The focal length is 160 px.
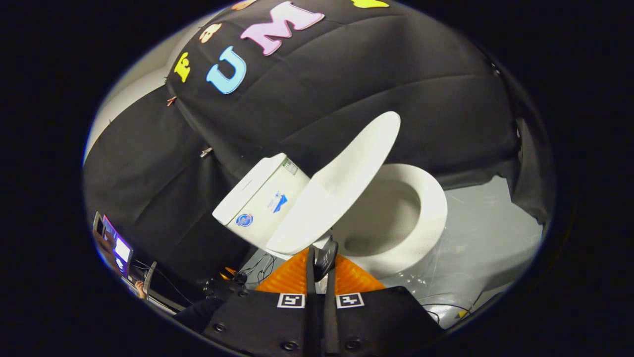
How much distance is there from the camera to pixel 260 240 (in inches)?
18.18

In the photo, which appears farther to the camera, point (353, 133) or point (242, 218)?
point (353, 133)

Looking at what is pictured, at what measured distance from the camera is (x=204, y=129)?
102.9 cm

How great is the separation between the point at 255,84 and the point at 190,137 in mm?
877

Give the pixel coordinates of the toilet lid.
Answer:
[342,183]

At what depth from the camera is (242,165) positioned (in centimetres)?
119.3

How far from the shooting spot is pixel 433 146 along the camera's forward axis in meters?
0.524

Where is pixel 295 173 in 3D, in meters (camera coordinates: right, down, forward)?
(-0.093, -0.047, 0.585)

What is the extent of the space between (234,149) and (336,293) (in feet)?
4.243

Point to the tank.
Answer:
(257,198)

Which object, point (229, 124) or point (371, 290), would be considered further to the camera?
point (229, 124)

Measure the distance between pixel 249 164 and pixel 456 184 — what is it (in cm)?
132.4

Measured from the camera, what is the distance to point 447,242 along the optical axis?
0.361 meters

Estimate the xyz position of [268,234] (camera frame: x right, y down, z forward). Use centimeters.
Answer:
(-16.8, 17.9, 47.2)

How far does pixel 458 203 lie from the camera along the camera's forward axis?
430mm

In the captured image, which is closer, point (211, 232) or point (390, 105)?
point (390, 105)

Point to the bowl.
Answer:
(411,218)

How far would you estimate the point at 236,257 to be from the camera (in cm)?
118.7

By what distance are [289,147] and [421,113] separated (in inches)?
27.04

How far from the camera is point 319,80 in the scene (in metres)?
0.517
